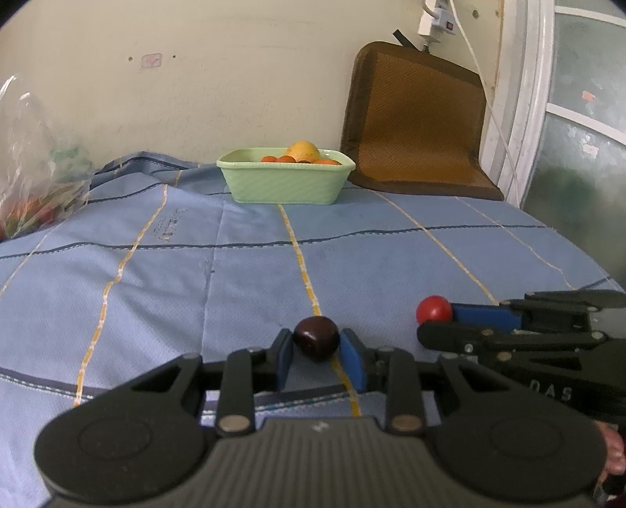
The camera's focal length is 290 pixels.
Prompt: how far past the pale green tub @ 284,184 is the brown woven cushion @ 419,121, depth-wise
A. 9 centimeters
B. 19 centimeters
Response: B. 19 centimeters

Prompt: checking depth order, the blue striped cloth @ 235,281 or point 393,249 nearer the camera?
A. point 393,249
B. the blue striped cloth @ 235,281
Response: B. the blue striped cloth @ 235,281

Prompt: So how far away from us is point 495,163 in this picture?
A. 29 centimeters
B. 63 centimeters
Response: B. 63 centimeters

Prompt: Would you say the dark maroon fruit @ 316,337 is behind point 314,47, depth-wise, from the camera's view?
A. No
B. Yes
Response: A. No

